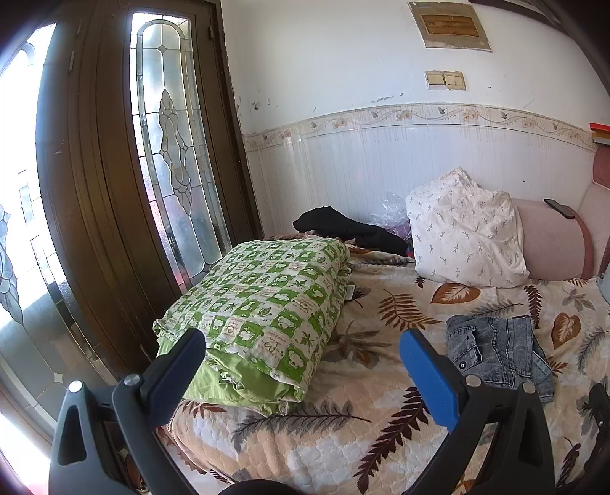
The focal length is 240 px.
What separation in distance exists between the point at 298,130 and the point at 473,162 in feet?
2.673

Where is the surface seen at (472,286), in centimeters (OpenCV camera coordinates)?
(48.9, 7.4, 53.4)

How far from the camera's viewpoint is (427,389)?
0.076 meters

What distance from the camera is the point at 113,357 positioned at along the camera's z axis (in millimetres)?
589

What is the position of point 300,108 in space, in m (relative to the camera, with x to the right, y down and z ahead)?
(-0.002, -0.736, 0.959)

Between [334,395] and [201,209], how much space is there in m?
0.919

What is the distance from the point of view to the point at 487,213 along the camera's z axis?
0.540 meters

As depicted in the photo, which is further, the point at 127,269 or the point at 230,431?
the point at 127,269

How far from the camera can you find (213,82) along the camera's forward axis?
870 mm

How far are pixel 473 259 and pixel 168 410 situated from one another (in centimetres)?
69.7

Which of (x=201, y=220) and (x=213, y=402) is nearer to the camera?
(x=213, y=402)

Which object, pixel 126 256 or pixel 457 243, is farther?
pixel 126 256

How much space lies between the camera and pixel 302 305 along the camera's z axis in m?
0.364

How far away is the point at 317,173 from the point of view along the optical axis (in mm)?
1067

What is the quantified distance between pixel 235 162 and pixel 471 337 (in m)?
1.183

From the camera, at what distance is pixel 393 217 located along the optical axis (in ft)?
2.724

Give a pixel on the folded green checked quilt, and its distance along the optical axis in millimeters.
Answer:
(263, 304), 361 millimeters

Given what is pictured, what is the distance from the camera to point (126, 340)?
0.646m
